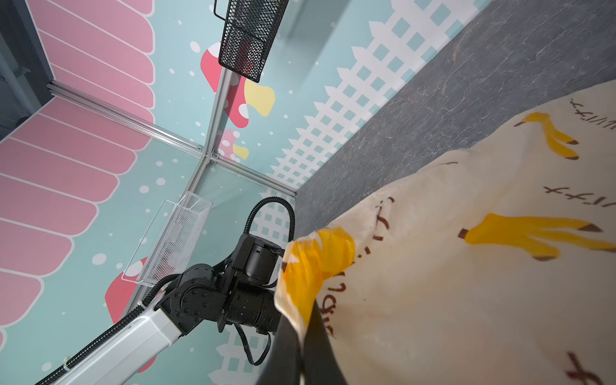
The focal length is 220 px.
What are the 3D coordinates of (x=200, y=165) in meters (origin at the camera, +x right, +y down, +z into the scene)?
(-0.407, -0.071, 0.855)

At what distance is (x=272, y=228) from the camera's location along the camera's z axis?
933 mm

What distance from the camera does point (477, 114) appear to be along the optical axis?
34.9cm

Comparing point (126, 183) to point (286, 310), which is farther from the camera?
point (126, 183)

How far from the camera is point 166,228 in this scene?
714mm

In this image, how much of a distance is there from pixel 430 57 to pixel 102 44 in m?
0.896

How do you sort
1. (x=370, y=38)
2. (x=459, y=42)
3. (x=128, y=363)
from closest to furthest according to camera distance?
(x=128, y=363) < (x=459, y=42) < (x=370, y=38)

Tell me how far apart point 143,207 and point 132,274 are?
0.199 m

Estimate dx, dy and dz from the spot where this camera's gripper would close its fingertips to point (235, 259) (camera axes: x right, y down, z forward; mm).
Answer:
(-103, 57, 235)

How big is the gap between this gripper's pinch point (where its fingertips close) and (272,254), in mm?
269

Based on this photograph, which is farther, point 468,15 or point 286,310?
point 468,15

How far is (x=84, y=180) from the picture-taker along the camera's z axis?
26.61 inches

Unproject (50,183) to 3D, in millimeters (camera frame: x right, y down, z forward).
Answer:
(-742, -4, 633)

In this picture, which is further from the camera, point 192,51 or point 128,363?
point 192,51

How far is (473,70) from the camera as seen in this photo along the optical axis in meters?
0.385

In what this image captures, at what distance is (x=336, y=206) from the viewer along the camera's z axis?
631 mm

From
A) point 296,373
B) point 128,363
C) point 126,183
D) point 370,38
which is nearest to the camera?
point 296,373

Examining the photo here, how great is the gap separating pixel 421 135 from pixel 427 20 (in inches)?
9.81

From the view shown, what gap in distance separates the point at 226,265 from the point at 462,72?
20.82 inches

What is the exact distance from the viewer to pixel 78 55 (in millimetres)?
652

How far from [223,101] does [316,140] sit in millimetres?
331

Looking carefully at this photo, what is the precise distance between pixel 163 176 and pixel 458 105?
2.933 ft

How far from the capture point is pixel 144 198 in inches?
28.90

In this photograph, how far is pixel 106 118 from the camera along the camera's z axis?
77.7cm

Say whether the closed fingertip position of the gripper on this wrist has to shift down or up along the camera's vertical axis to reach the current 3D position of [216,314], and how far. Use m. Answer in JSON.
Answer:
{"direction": "down", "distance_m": 0.120}

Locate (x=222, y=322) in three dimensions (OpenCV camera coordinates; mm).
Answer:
(-118, 188, 314)

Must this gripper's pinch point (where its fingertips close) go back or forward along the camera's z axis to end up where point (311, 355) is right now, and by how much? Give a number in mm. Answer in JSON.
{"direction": "back", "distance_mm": 33}
